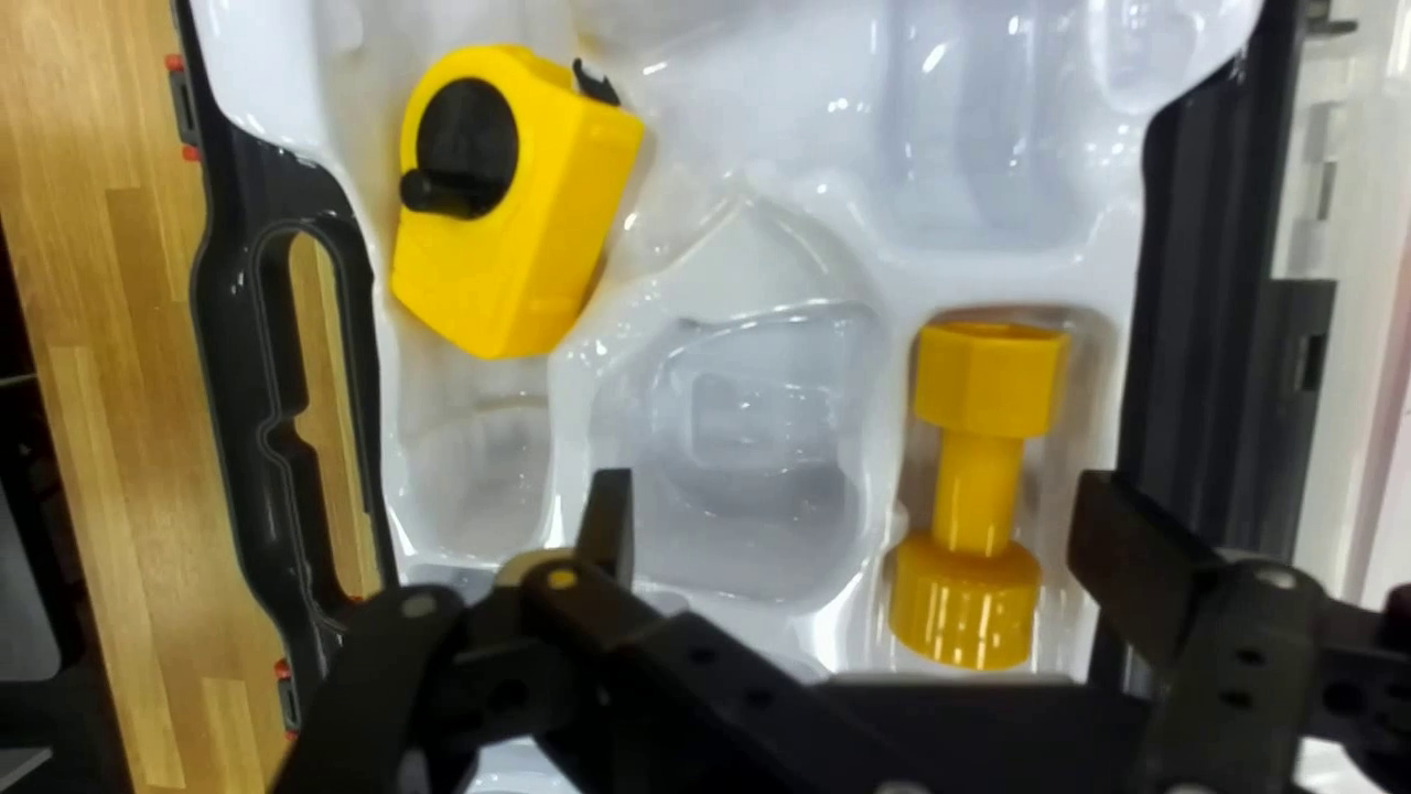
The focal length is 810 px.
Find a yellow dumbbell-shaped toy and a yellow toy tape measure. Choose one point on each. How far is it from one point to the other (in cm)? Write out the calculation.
Yellow dumbbell-shaped toy: pixel (979, 485), depth ≈ 15.0 cm
Yellow toy tape measure: pixel (552, 210), depth ≈ 16.5 cm
Difference in the image plane ≈ 9.9 cm
Depth difference = 16.5 - 15.0 = 1.5 cm
Total distance = √(difference in the image plane² + depth difference²) = √(9.9² + 1.5²) = 10.0 cm
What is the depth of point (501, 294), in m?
0.171
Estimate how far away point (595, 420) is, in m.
0.174
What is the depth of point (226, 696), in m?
0.433
